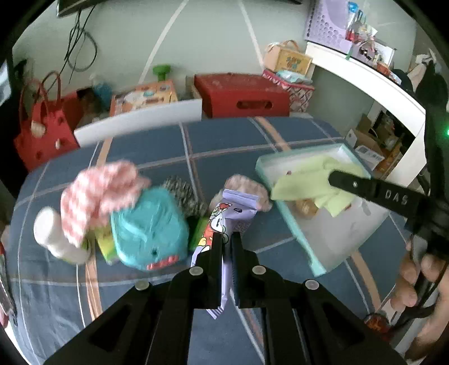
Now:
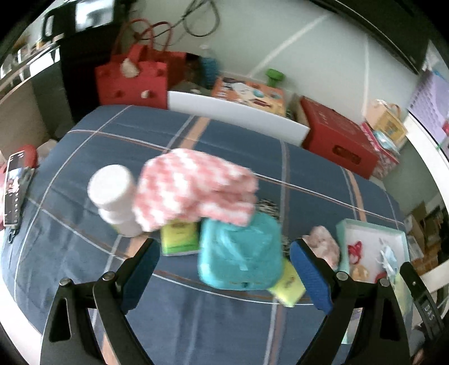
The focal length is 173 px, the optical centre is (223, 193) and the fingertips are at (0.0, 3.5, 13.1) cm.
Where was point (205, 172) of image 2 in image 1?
[94, 179]
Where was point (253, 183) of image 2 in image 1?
[133, 169]
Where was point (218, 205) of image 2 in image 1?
[110, 199]
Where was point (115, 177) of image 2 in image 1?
[46, 217]
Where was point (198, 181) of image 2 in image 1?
[91, 189]
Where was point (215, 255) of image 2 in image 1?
[122, 239]
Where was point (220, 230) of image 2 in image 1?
[120, 217]
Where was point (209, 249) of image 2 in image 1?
[117, 236]
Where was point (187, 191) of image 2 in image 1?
[86, 200]
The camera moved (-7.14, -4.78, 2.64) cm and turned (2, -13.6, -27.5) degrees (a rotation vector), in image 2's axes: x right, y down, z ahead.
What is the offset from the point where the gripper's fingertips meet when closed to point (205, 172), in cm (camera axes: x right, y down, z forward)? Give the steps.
In image 1: (94, 179)
Lens distortion: too large to triangulate
Estimated depth ≈ 16.5 cm
Right of the camera = (x - centre x) * depth / focal length = (205 - 223) * 16.5 / 173 = -1.7 cm
Down from the camera = (y - centre y) * depth / focal length = (172 - 193) * 16.5 / 173 = -2.0 cm
Offset = (right, down, depth) - fingertips = (-1.7, -2.0, 16.5) - (0.0, 3.5, 13.1) = (-1.7, -5.5, 3.4) cm
Between the fingers? no
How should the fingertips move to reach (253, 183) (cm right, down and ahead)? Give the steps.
In image 1: (133, 169)
Lens distortion: too large to triangulate
Estimated depth ≈ 18.0 cm
Right of the camera = (x - centre x) * depth / focal length = (253 - 223) * 18.0 / 173 = 3.1 cm
Down from the camera = (y - centre y) * depth / focal length = (183 - 193) * 18.0 / 173 = -1.0 cm
Offset = (right, down, depth) - fingertips = (3.1, -1.0, 18.0) - (0.0, 3.5, 13.1) = (3.1, -4.5, 4.9) cm
Between the fingers? no
